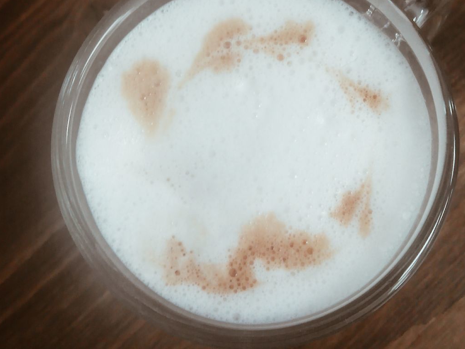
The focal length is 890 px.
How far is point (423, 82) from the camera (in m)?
0.200
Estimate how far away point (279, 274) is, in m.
0.198
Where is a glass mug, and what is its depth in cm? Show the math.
Location: (385, 12)
Edge pixels: (89, 261), (450, 3)
Span in pixels = sqrt((450 - 89)^2 + (261 - 3)^2) = 444 px
True span ≈ 9.9 cm
Depth = focal length * true span / span in pixels = 890 * 9.9 / 444 = 19.8 cm
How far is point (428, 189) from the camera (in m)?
0.200
